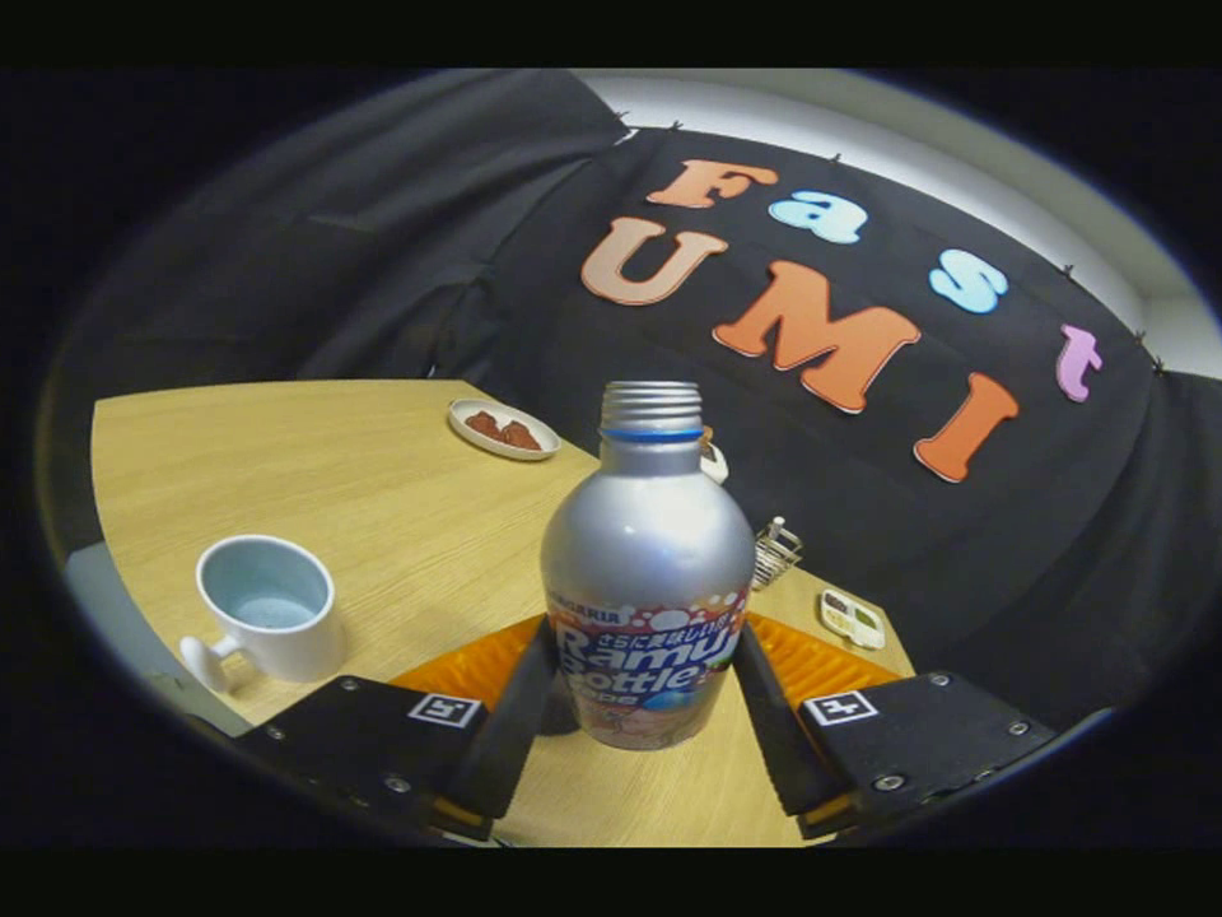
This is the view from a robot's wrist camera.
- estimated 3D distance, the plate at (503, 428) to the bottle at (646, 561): 67.3cm.
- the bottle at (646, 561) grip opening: 6.1cm.
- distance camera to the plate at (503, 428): 71.9cm.
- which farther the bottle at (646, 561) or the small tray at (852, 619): The small tray.
